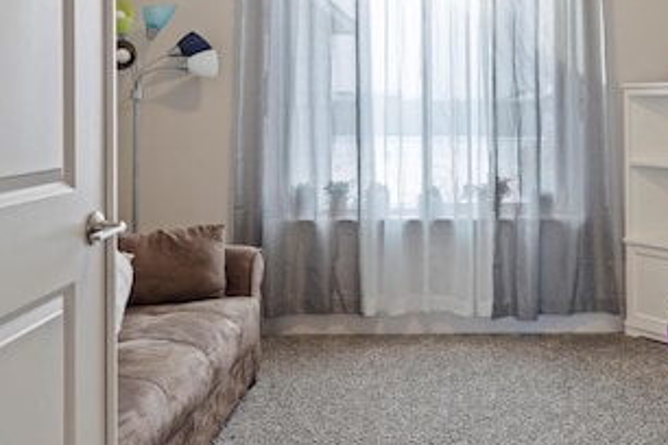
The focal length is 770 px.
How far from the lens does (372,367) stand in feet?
11.8

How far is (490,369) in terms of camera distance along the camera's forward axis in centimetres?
348

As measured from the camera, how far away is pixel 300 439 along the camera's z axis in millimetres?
2857

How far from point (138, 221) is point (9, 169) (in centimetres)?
314

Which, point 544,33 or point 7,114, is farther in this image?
point 544,33

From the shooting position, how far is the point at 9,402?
121 centimetres

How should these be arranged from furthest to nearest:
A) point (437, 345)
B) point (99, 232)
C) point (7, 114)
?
point (437, 345)
point (99, 232)
point (7, 114)

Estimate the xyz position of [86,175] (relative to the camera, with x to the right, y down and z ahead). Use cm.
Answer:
(-42, -9, 141)

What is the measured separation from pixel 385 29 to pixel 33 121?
2.84 meters

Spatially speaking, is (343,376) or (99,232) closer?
(99,232)

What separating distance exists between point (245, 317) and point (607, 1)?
235cm

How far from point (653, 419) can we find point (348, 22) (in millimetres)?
2346

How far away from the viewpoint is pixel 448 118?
3.88 meters

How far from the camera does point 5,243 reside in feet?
3.80

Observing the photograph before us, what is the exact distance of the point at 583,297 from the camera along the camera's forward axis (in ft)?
12.8

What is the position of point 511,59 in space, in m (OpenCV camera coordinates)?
(0.90, -0.83, 3.77)

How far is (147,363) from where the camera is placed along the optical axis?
254 centimetres

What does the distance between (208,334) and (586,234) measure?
2.00 meters

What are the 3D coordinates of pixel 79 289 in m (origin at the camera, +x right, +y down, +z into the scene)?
(-0.42, 0.11, 1.41)

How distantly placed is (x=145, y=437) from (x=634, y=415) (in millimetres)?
1749

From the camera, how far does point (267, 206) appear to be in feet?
13.3

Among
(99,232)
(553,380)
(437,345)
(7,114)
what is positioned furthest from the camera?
(437,345)
